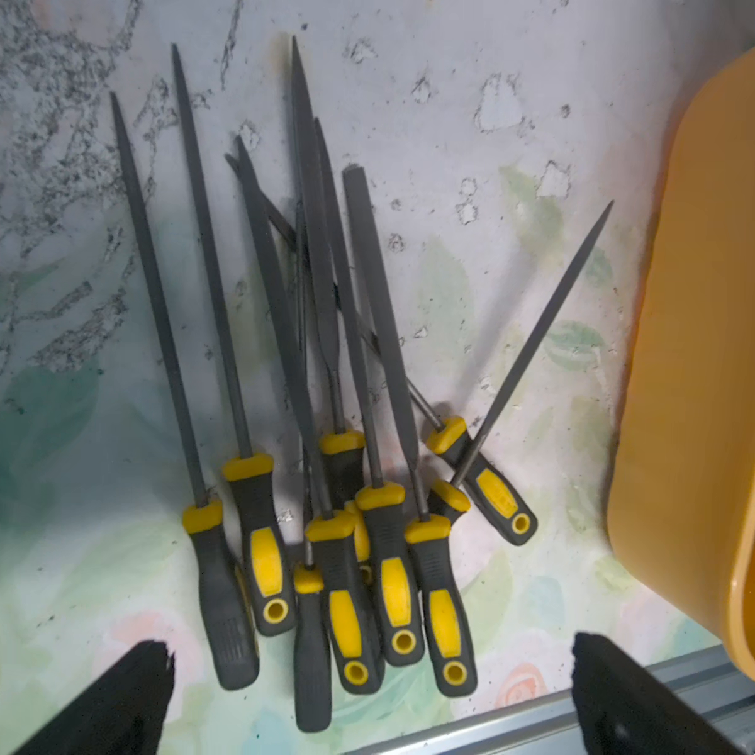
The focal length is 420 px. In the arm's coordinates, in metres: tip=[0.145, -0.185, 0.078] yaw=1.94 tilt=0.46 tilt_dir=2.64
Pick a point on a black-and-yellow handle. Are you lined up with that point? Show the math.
Black-and-yellow handle: at (221, 583)
Going straight down, the gripper lands at: (319, 528)
Offset right in the picture ~ -0.032 m
Offset up in the picture ~ -0.014 m
Picture right, in the arm's axes = (cos(yaw), sin(yaw)) = (cos(1.94), sin(1.94)) = (-0.361, 0.933)
Picture up, in the arm's axes = (-sin(yaw), cos(yaw)) = (-0.933, -0.361)
Move = offset right * picture right + offset up * picture up = -0.032 * (-0.361, 0.933) + (-0.014) * (-0.933, -0.361) = (0.025, -0.025) m
Target = tip + move = (0.145, -0.185) + (0.025, -0.025) = (0.170, -0.210) m
Distance to move = sqrt(0.025**2 + (-0.025)**2) = 0.035 m
Lined up (within 0.02 m)? 0.035 >= 0.02, so no
